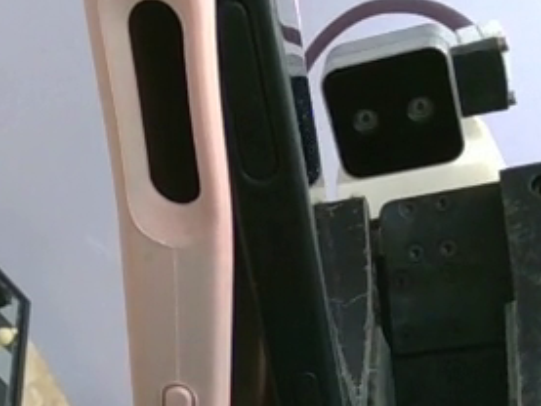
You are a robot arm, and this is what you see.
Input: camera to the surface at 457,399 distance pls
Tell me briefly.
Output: Estimated at 24.0 cm.
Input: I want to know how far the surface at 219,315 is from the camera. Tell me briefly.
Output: 9.2 cm or so.
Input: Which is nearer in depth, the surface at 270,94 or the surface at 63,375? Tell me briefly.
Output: the surface at 270,94
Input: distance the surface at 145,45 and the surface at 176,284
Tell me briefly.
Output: About 2.5 cm apart.
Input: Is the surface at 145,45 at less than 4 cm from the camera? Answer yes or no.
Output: no
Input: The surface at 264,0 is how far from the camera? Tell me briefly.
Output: 10.0 cm or so.
